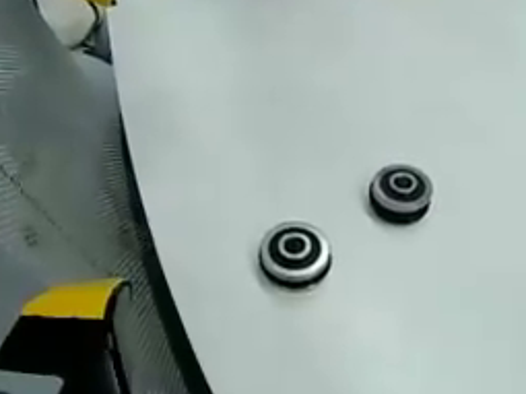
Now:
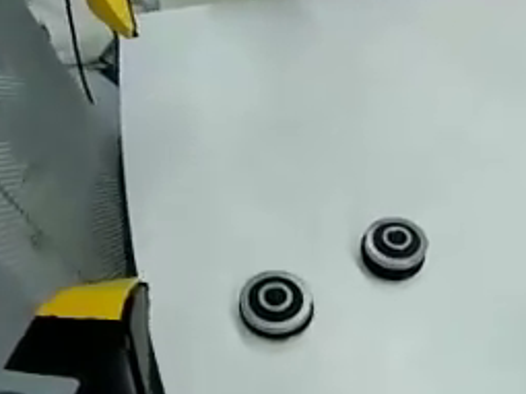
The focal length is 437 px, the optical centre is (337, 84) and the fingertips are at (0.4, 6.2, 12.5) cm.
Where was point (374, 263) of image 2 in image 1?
[383, 207]
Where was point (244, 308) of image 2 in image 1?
[264, 259]
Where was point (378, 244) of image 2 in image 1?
[386, 189]
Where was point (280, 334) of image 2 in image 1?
[302, 282]
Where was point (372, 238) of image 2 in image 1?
[379, 184]
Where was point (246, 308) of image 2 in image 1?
[266, 258]
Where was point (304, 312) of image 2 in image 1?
[323, 259]
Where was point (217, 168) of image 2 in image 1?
[218, 132]
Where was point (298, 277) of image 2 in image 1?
[314, 226]
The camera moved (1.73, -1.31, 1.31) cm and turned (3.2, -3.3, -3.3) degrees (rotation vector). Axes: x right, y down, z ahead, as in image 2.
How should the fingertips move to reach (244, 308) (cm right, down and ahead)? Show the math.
In image 1: (264, 259)
Lens distortion: too large to triangulate
Depth ≈ 22.1 cm
Right of the camera ≈ -5.3 cm
Down from the camera ≈ 12.7 cm
From the fingertips = (right, down, depth) - fingertips = (-5.3, 12.7, 22.1) - (0.4, 6.2, 12.5) = (-5.7, 6.5, 9.6) cm
Is that point where the fingertips would close? no
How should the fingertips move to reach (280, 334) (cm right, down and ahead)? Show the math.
In image 1: (302, 282)
Lens distortion: too large to triangulate
Depth ≈ 21.4 cm
Right of the camera ≈ -3.2 cm
Down from the camera ≈ 14.0 cm
From the fingertips = (right, down, depth) - fingertips = (-3.2, 14.0, 21.4) - (0.4, 6.2, 12.5) = (-3.6, 7.8, 8.9) cm
Is that point where the fingertips would close? no
